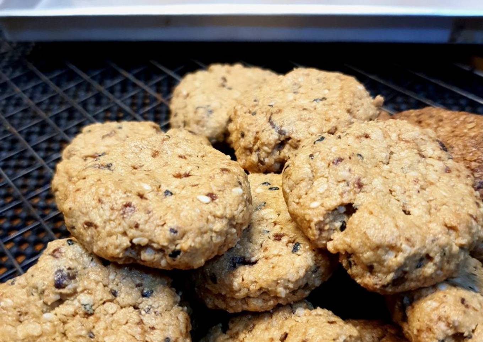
dist the chocolate chip @ (239,261) to the cookie @ (159,202) (centimetres)? Tell me briefly.
Answer:
Around 3.2 centimeters.
I need the length of the cookie @ (159,202). In centimetres, please. Answer in a sentence.
Answer:
It measures roughly 5.7 centimeters.
What's the z-distance of the cookie @ (159,202) from the camera (centimetres)? Tell me briefly.
Answer:
Close to 21.4 centimeters.
